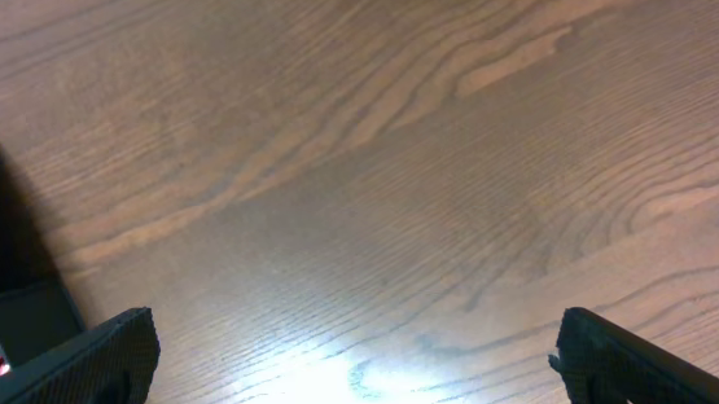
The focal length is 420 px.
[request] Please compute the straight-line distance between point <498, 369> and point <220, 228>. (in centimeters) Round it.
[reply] 28
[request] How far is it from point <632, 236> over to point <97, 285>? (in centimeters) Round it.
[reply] 49
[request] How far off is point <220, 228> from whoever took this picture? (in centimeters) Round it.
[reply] 38
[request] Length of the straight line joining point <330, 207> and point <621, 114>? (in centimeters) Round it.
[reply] 28
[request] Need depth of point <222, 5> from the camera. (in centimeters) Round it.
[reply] 38
